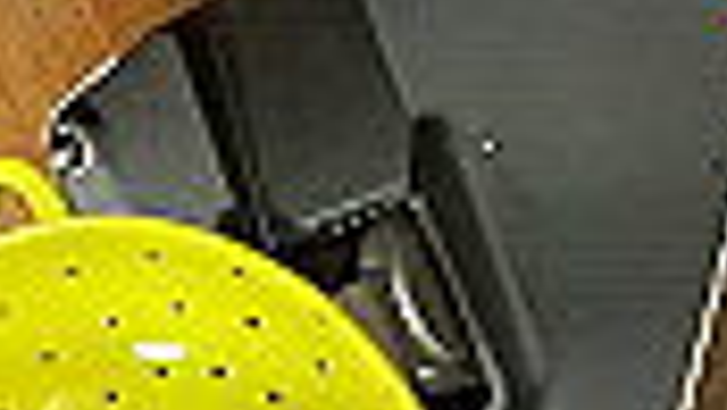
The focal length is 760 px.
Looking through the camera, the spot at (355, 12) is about 60.9 centimeters away.
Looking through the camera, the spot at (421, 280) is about 49.6 centimeters away.
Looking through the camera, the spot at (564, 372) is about 51.5 centimeters away.
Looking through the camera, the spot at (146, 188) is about 71.9 centimeters away.
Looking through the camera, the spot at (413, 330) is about 47.7 centimeters away.
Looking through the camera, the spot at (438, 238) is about 51.4 centimeters away.
